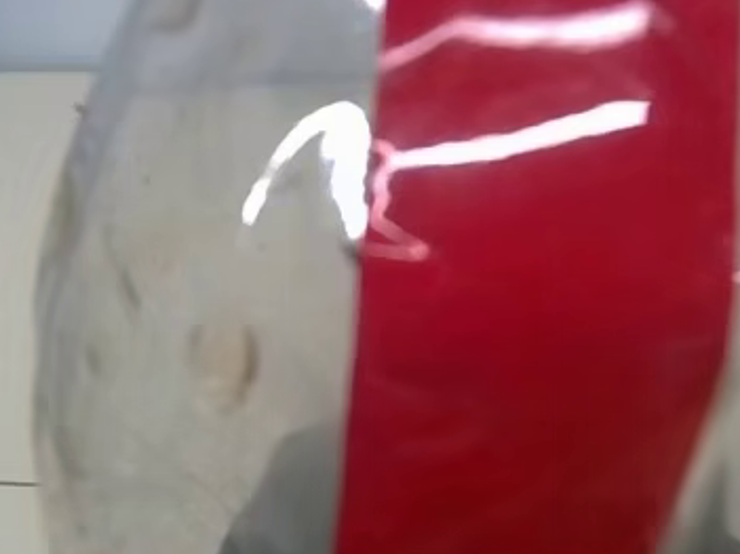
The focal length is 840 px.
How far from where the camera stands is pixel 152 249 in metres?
0.22

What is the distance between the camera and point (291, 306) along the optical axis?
19.8cm

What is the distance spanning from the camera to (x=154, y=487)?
0.17 m

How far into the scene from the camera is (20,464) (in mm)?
262

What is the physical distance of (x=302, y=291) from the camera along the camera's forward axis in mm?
200

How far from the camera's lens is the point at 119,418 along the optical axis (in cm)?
18.3

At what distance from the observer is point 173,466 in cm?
17.2
